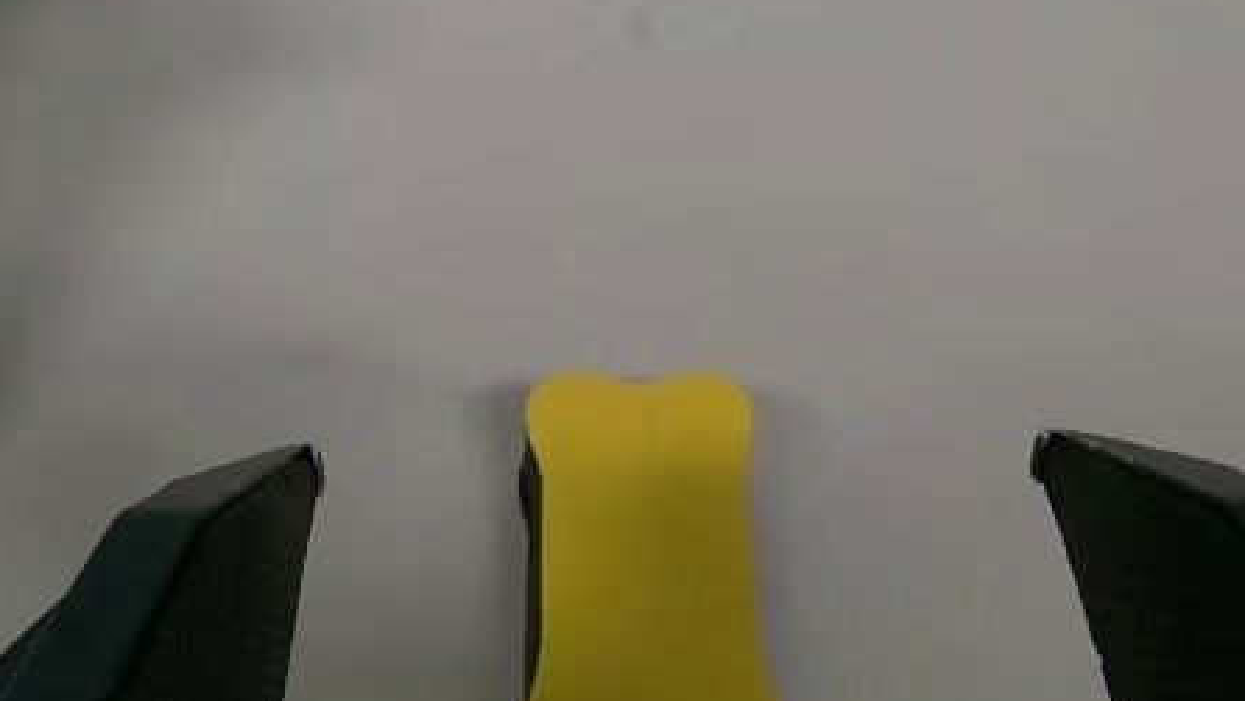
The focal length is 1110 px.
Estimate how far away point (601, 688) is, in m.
0.155
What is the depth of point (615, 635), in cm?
15.9
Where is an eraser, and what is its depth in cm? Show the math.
Location: (637, 610)
Opposite edges: (528, 613), (760, 613)
Apparent size = 760 − 528 = 232 px
True size ≈ 3.4 cm
Depth = focal length × true size / apparent size = 1110 × 3.4 / 232 = 16.3 cm
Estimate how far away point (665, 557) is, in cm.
16.6
